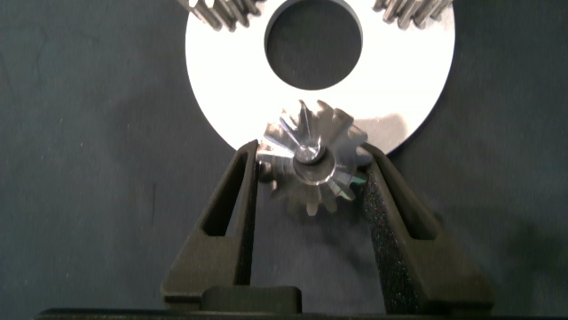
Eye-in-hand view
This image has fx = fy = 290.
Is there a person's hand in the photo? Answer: No, there is no hand in view.
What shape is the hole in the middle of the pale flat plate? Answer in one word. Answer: Round
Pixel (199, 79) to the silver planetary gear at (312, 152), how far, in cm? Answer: Roughly 9.3 centimetres.
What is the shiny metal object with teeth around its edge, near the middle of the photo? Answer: It is a metal gear.
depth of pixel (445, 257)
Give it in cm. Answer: Around 7.2 centimetres.
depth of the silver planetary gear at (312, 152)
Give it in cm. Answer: Somewhere near 10.3 centimetres.
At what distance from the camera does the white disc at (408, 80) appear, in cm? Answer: Approximately 15.1 centimetres.
